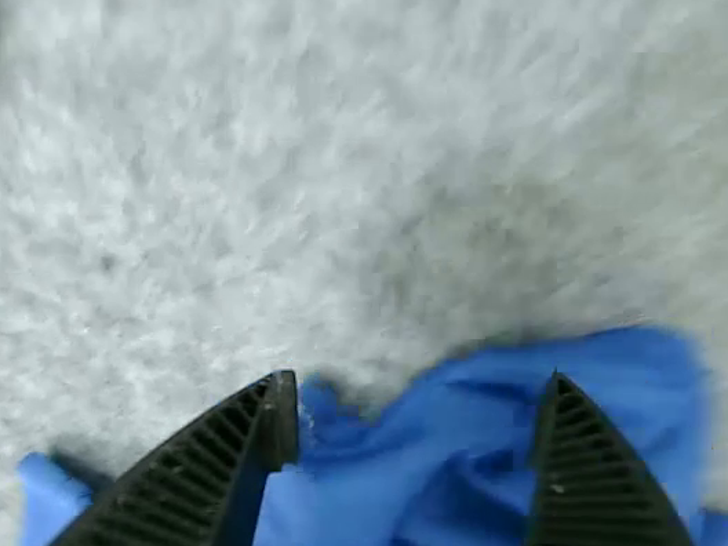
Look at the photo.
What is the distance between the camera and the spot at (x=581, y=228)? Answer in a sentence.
From where the picture was taken, the spot at (x=581, y=228) is about 0.145 m away.
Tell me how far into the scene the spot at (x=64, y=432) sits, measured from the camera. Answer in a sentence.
The spot at (x=64, y=432) appears at a camera distance of 0.163 m.
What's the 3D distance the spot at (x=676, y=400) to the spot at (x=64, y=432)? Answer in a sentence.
As the crow flies, the spot at (x=676, y=400) to the spot at (x=64, y=432) is 0.153 m.
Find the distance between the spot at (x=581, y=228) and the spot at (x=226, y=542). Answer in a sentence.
The Euclidean distance from the spot at (x=581, y=228) to the spot at (x=226, y=542) measures 0.101 m.
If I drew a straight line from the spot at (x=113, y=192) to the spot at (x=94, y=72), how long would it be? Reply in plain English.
Straight-line distance, the spot at (x=113, y=192) to the spot at (x=94, y=72): 0.025 m.
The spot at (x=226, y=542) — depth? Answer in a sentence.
The spot at (x=226, y=542) has a depth from the camera of 0.091 m.
